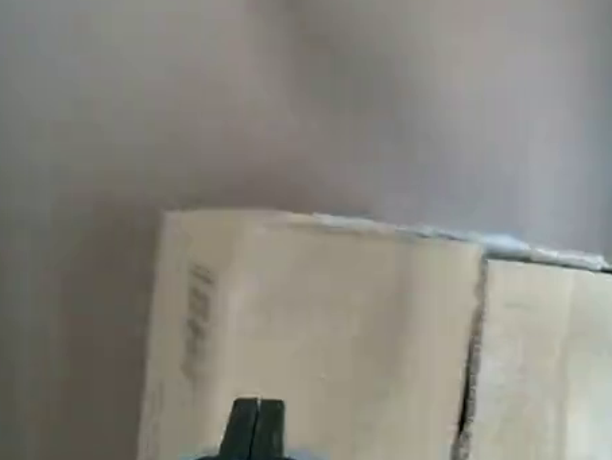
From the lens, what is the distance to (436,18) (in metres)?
0.470

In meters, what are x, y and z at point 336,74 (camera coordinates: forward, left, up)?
(0.434, -0.025, 0.126)

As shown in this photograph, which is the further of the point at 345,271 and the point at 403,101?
the point at 403,101

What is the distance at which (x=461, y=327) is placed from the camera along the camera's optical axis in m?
0.278

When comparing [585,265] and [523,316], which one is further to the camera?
[585,265]

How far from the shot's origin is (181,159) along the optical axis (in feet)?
1.273

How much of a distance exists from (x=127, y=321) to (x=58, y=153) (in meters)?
0.128

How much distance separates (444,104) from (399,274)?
26.6 centimetres

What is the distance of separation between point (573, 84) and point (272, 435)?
53.2cm

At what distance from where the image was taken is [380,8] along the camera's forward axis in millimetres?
448

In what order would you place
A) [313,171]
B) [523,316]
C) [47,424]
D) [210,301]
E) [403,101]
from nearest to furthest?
[210,301]
[523,316]
[47,424]
[313,171]
[403,101]

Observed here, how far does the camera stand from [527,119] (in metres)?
0.515

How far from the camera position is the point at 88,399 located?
14.48 inches

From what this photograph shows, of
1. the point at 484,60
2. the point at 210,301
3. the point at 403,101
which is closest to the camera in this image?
the point at 210,301

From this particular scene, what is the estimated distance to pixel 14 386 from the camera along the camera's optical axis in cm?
34.9

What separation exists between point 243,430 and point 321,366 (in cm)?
12.1

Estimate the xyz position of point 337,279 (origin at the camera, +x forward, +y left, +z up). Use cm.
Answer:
(24.6, -1.5, -2.4)

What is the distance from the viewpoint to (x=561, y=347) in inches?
12.54

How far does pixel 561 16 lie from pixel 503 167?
162 millimetres

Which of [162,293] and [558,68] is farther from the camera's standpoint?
[558,68]

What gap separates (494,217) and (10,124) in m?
0.412

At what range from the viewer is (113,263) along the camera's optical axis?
0.372 m

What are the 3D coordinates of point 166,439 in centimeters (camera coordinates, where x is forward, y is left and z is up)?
(30.2, 8.3, -12.5)
